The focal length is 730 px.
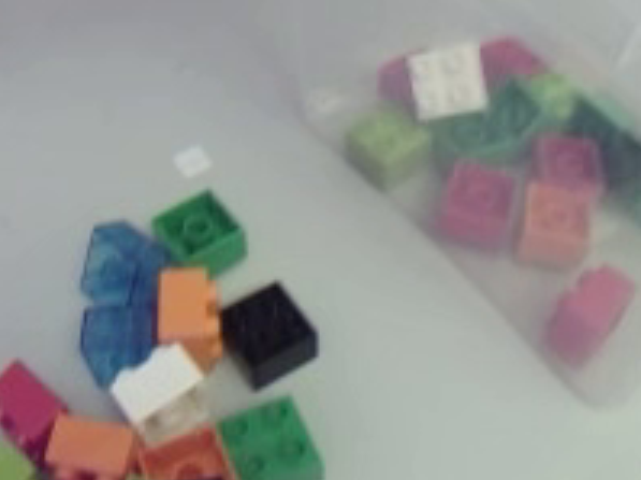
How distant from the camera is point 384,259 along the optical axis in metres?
0.340

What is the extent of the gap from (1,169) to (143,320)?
15.9 centimetres

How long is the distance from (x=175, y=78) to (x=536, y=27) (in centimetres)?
26.8

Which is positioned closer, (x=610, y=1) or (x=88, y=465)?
(x=610, y=1)

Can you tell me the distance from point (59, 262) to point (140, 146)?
3.24 inches

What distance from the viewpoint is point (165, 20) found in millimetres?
465

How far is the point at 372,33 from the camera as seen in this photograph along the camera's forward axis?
293 mm

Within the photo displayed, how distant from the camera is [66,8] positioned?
1.573 ft

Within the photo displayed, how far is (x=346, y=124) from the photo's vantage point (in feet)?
1.171

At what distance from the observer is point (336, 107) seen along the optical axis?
356mm

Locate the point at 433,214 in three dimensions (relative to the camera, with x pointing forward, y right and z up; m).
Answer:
(0.327, 0.050, 0.012)

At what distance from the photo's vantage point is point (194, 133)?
39.3 cm

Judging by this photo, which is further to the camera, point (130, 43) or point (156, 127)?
point (130, 43)

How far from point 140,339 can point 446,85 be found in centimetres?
15.2

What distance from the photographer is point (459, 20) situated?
0.778ft

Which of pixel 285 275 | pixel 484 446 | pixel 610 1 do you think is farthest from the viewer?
pixel 285 275

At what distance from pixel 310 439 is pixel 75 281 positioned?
14.2 cm

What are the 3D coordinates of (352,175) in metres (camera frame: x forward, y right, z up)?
(0.375, 0.016, 0.033)

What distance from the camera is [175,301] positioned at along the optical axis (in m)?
0.287

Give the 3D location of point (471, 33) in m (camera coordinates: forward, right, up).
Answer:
(0.234, 0.048, 0.069)

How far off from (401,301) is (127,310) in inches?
4.74

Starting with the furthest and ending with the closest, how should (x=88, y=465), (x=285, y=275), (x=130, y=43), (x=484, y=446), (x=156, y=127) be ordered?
(x=130, y=43) > (x=156, y=127) > (x=285, y=275) > (x=484, y=446) > (x=88, y=465)

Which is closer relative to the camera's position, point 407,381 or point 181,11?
point 407,381
